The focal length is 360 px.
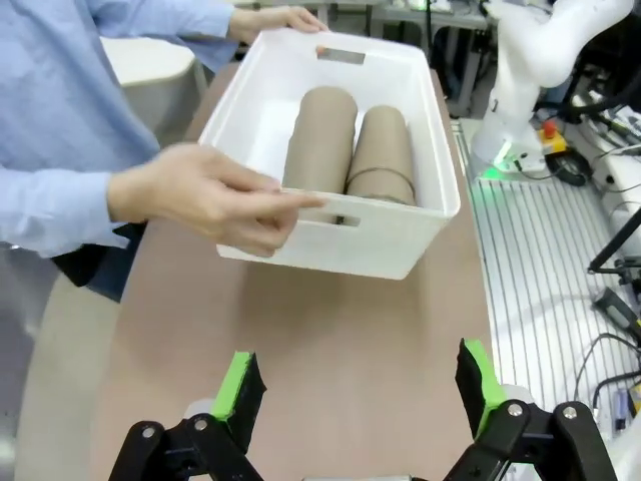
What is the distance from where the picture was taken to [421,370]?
1.587 ft

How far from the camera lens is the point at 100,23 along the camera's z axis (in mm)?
441

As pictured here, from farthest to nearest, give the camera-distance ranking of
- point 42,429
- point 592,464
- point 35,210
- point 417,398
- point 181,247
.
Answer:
point 42,429
point 181,247
point 417,398
point 35,210
point 592,464

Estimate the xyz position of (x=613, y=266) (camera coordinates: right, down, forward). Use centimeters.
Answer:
(73.6, 4.7, 70.7)

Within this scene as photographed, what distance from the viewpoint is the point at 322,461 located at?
0.42m

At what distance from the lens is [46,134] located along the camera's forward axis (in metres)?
0.40

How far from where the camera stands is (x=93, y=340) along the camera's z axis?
4.733 feet

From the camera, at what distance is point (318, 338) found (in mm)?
516

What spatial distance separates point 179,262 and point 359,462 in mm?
427

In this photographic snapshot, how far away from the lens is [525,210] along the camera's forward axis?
808mm

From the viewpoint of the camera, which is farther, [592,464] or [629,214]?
[629,214]

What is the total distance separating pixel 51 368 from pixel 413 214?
185.2 centimetres

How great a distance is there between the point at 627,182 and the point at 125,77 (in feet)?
5.10

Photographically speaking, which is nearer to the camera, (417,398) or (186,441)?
(186,441)

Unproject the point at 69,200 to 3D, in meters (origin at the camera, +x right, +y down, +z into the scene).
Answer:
(-0.234, -0.043, 0.279)

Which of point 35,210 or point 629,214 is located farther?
point 629,214

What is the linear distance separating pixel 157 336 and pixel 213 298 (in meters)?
0.11

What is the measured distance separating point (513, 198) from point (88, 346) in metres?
1.79

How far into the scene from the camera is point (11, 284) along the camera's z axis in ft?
5.25

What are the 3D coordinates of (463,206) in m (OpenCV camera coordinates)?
(0.263, -0.075, 0.640)

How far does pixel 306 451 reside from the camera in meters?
0.43

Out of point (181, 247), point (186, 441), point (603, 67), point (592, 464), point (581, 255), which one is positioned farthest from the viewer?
point (603, 67)

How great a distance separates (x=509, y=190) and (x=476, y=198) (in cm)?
10.9
